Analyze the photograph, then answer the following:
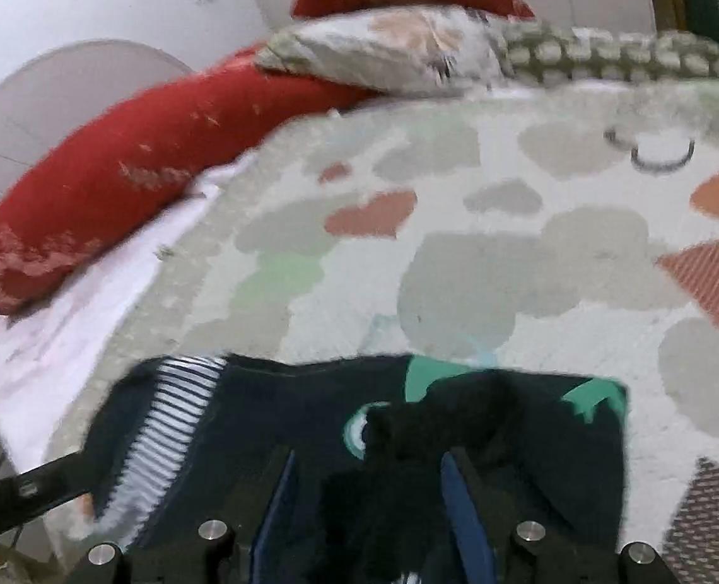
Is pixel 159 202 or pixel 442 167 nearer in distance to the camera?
pixel 442 167

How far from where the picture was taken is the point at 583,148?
13.13 inches

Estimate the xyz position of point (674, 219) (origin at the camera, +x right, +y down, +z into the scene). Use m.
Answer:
(0.245, -0.069, 0.228)

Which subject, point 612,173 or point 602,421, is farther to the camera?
point 612,173

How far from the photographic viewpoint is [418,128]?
46.9cm

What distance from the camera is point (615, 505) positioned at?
0.372ft

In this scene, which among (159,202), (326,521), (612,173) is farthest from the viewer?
(159,202)

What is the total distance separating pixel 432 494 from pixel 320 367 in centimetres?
10.1

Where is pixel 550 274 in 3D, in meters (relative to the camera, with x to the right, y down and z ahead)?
(0.125, -0.015, 0.234)

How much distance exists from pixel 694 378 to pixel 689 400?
0.050 ft

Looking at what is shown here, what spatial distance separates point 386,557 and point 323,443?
0.067 metres

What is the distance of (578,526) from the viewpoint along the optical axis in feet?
0.366

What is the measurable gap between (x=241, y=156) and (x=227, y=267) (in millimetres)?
364

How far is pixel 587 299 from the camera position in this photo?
0.210 metres

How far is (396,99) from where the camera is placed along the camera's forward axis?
0.635 meters

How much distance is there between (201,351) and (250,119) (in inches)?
19.32

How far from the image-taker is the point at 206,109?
0.601 meters

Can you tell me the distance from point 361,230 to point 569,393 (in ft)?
0.784

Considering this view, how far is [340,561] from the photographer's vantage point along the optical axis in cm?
13.5

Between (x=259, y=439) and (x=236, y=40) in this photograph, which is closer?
(x=259, y=439)

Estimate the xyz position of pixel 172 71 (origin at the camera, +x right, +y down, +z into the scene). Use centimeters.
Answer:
(-86.0, -106.9, 145.2)

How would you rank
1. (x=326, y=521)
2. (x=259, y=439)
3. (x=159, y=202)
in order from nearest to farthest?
1. (x=326, y=521)
2. (x=259, y=439)
3. (x=159, y=202)

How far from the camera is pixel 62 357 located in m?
0.422
